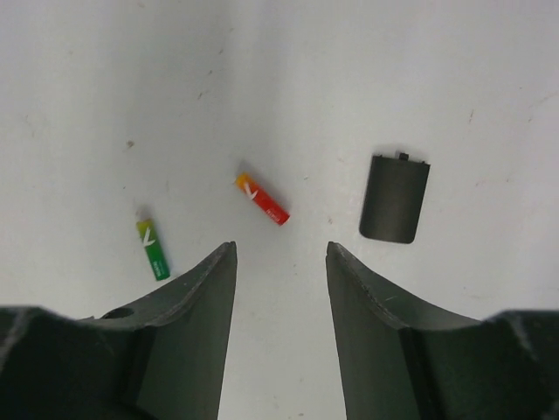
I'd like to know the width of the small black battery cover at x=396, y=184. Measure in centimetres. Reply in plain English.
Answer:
Width-wise, the small black battery cover at x=396, y=184 comes in at 3.8 cm.
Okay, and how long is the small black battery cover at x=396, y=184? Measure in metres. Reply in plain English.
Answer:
A ruler laid along the small black battery cover at x=396, y=184 would read about 0.059 m.
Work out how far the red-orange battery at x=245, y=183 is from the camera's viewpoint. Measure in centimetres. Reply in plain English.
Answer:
The depth of the red-orange battery at x=245, y=183 is 22.2 cm.
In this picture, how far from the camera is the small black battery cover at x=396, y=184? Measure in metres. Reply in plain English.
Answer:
The z-distance from the camera to the small black battery cover at x=396, y=184 is 0.226 m.
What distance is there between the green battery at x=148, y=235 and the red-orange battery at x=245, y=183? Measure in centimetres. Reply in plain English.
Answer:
The green battery at x=148, y=235 and the red-orange battery at x=245, y=183 sit about 7.4 cm from each other.
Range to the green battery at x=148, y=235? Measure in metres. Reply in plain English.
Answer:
From the lens, the green battery at x=148, y=235 is about 0.228 m away.
